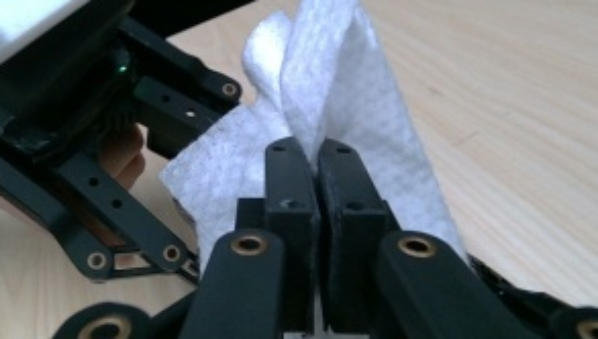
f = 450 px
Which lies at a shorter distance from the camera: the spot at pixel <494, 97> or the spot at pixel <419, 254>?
The spot at pixel <419, 254>.
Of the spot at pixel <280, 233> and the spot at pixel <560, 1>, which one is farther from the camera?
The spot at pixel <560, 1>.
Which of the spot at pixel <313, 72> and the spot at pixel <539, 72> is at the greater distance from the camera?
The spot at pixel <539, 72>.
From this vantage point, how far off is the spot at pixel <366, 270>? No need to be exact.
~75 mm.
